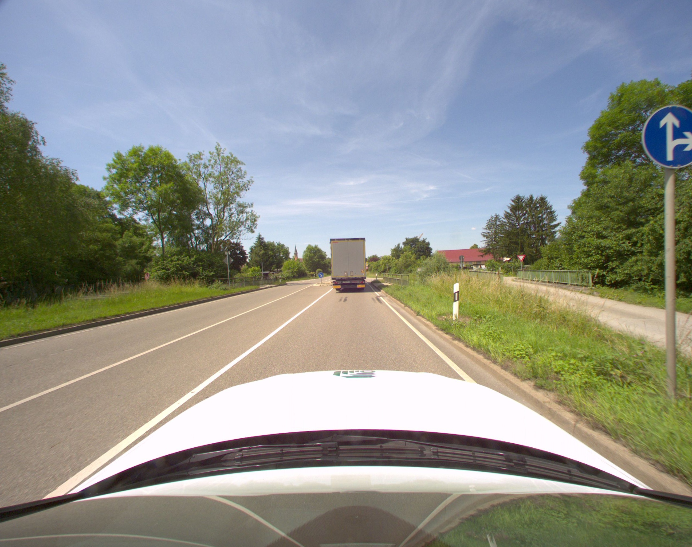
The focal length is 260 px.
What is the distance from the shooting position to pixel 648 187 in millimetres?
16564

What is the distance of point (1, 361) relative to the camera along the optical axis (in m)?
4.87

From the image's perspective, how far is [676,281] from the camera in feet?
43.3

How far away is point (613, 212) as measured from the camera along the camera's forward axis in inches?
613

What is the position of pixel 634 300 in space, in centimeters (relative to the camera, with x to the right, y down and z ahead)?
(1274, 125, 1162)

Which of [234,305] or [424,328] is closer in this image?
[424,328]

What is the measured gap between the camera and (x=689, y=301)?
416 inches

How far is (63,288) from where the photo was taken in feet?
78.8

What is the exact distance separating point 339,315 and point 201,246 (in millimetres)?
35029

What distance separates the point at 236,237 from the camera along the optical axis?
3767cm

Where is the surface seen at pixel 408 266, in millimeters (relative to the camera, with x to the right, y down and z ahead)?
(12338, -1052, 55763)

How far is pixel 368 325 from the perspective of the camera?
7.46m

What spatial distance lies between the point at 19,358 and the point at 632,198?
2694cm

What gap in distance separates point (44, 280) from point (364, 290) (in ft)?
74.6

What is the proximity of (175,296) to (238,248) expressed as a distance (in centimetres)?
6875

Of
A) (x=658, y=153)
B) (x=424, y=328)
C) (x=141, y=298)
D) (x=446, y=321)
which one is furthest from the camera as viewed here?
(x=141, y=298)

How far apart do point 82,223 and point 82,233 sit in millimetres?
3978

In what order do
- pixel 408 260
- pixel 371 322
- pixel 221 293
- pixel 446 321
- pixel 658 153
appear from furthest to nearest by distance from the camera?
pixel 408 260, pixel 221 293, pixel 371 322, pixel 446 321, pixel 658 153

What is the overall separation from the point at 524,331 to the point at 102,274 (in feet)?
157

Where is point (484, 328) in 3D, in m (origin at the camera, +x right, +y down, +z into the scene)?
(2.67, 1.12, 5.16)

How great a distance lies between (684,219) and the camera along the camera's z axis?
38.3 ft

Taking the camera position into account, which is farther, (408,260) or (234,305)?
(408,260)

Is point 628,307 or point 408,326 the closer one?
point 408,326
